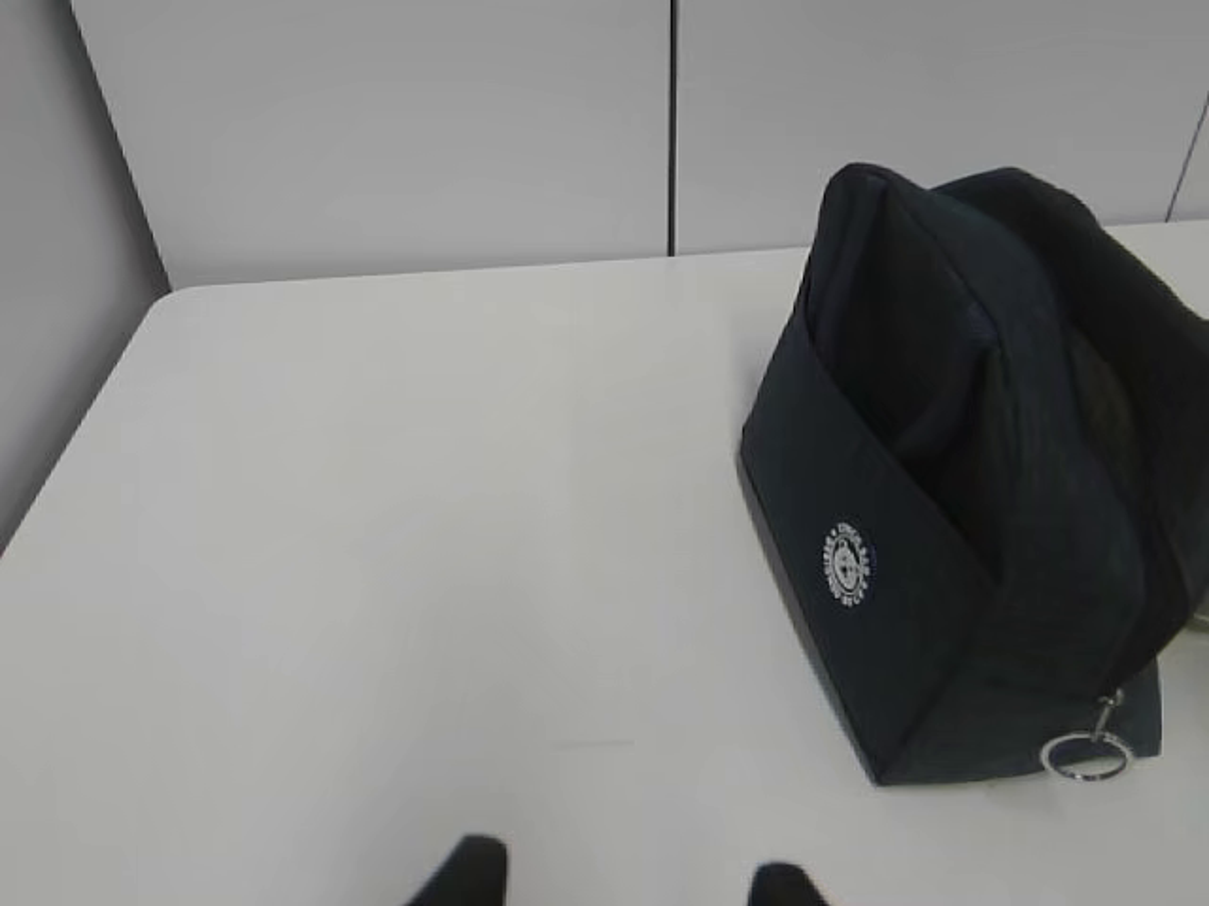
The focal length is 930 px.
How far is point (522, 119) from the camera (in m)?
0.647
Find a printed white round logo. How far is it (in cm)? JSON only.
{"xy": [851, 569], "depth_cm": 38.5}
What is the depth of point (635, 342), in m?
0.617
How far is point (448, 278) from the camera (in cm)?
69.1
